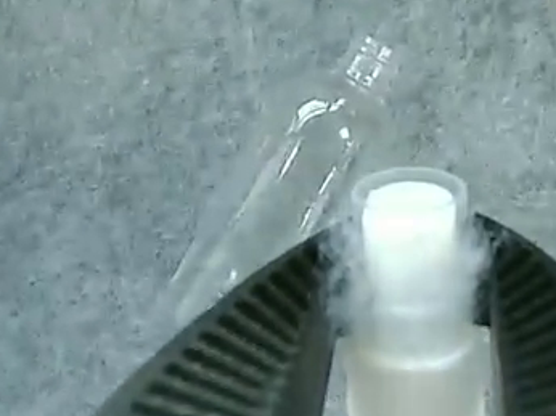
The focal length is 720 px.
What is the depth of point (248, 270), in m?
0.267
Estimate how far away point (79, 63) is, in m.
0.284
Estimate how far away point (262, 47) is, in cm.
26.8
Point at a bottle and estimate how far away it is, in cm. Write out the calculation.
Location: (314, 142)
Endpoints: (185, 323), (387, 47)
Apparent size = √((387 − 185)² + (323 − 47)²) = 342 px
Physical size ≈ 12.7 cm
Distance from the camera = focal length × physical size ÷ apparent size = 720 × 12.7 ÷ 342 = 26.7 cm
